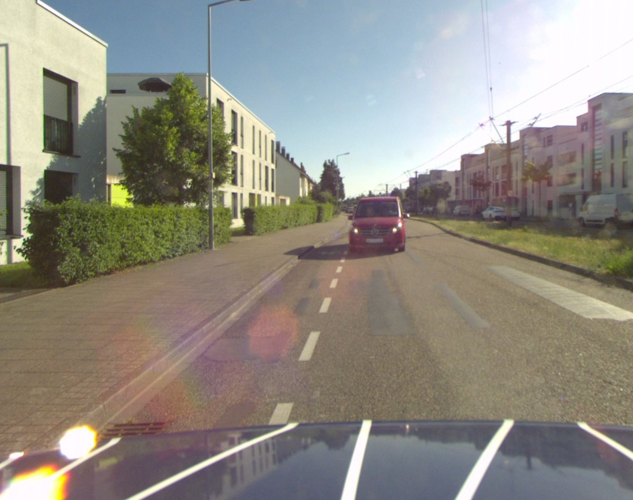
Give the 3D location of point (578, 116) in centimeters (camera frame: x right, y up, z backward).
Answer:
(3190, 1606, -4582)

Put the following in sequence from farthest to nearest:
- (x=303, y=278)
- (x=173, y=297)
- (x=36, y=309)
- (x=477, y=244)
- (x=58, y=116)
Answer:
(x=477, y=244)
(x=58, y=116)
(x=303, y=278)
(x=173, y=297)
(x=36, y=309)

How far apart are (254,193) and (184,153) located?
69.3ft

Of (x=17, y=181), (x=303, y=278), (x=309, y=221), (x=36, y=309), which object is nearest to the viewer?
(x=36, y=309)

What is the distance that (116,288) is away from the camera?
867cm

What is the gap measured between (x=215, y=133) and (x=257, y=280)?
8431 millimetres

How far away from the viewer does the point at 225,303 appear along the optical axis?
24.6 feet

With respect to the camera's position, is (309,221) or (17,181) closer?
(17,181)

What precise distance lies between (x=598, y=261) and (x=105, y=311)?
32.6 feet

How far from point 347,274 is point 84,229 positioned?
563 centimetres

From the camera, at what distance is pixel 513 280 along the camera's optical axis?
8.43 meters

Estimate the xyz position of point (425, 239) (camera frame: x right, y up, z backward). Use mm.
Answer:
(5162, 517, -18967)

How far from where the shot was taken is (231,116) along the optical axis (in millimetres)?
28565

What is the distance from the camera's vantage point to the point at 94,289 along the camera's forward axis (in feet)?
28.3

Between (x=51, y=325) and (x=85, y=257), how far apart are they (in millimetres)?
2732

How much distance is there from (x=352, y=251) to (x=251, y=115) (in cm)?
2291

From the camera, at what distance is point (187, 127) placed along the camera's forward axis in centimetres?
1514

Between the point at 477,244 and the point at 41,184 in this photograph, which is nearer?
the point at 41,184

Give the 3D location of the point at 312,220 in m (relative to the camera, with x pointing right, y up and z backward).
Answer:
(-0.08, 2.48, -33.99)

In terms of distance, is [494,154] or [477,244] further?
[494,154]

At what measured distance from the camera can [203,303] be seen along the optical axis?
7434 mm

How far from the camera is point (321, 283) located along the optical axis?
9485 millimetres

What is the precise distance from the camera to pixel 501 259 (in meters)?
11.6
